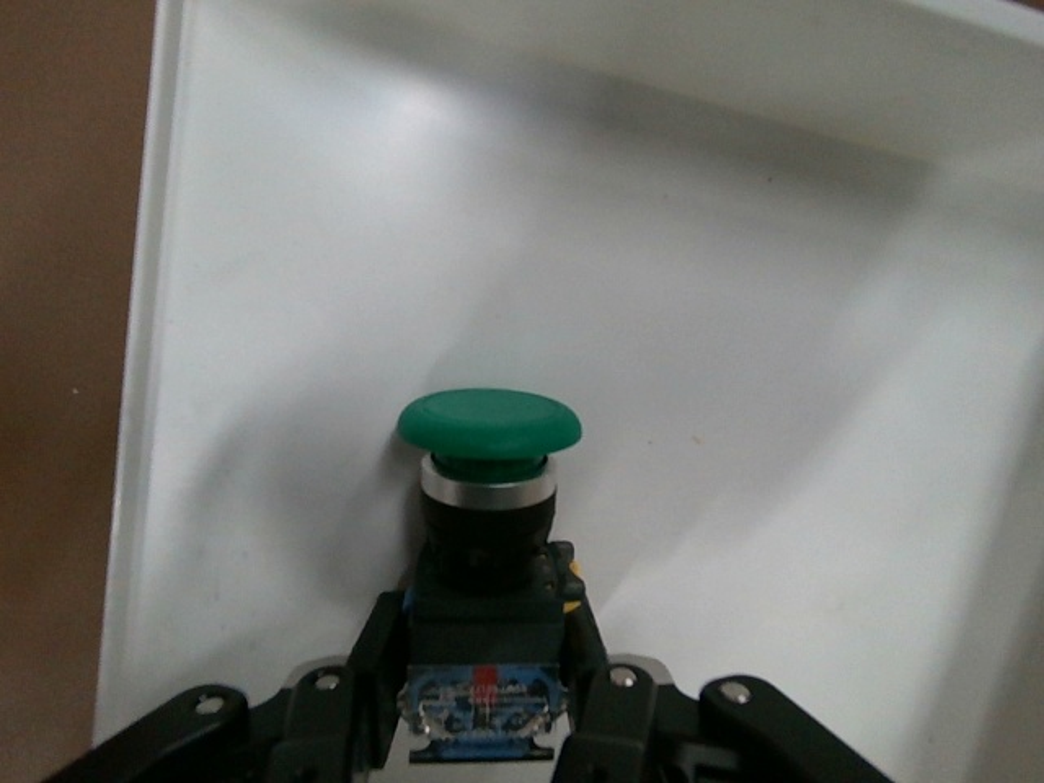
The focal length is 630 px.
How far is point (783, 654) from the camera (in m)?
0.18
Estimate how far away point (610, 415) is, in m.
0.16
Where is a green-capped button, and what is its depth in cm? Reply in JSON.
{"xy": [483, 433], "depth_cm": 12.4}
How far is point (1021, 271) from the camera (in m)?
0.17
